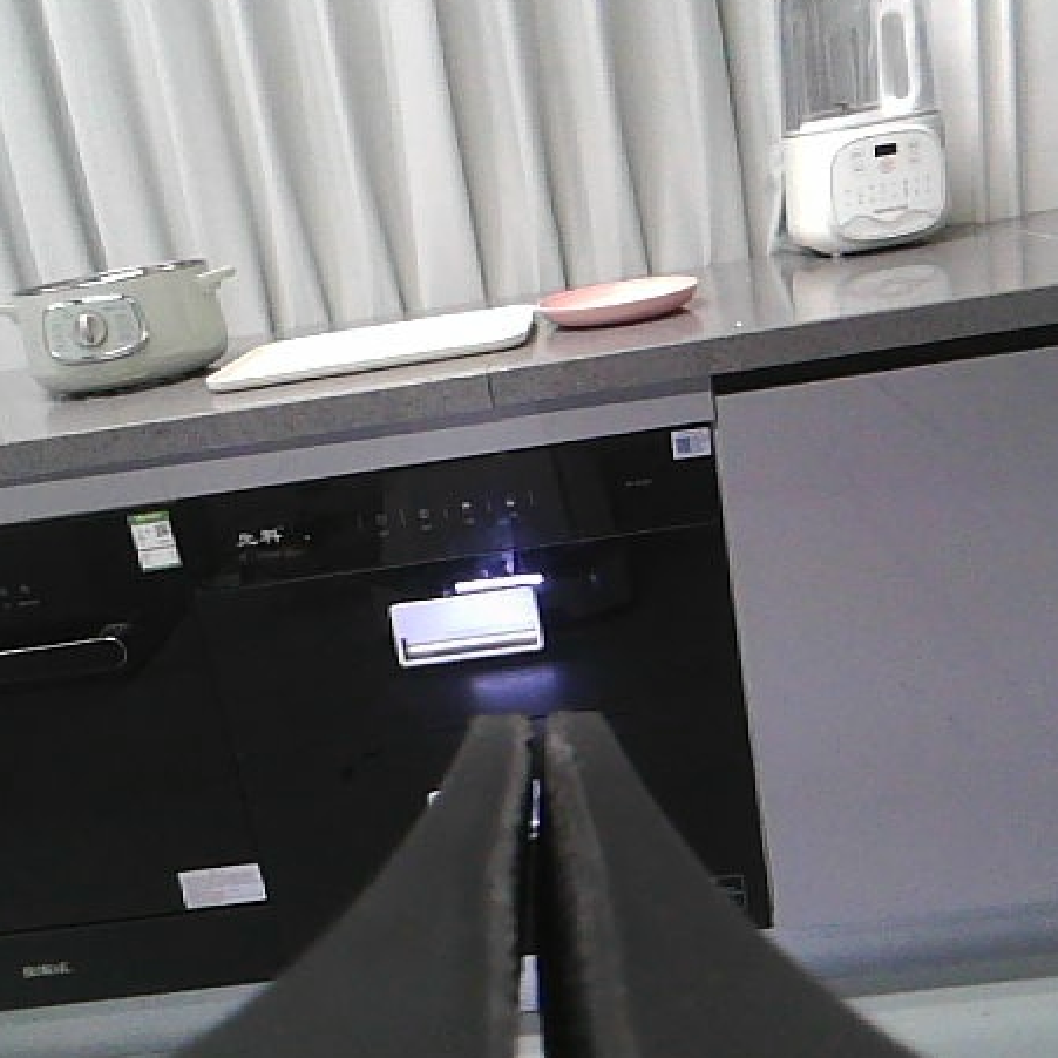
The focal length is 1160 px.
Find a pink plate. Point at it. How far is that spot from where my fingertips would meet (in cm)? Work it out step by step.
Where the fingertips would meet: pixel (541, 802), depth ~ 12.0 cm
Pink plate: pixel (667, 299), depth ~ 133.2 cm
Ahead = object depth - fingertip depth = 133.2 - 12.0 = 121.2 cm
Right of the fingertips ~ 14.6 cm
Down from the fingertips ~ -27.6 cm
Total distance = sqrt(ahead**2 + right**2 + down**2) = sqrt(121.2**2 + 14.6**2 + (-27.6)**2) = 125.2 cm
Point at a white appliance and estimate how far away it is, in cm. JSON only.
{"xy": [864, 148], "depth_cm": 152.6}
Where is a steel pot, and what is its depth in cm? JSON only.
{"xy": [109, 329], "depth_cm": 139.7}
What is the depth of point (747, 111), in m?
1.73
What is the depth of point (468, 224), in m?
1.78
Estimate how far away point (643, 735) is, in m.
1.34
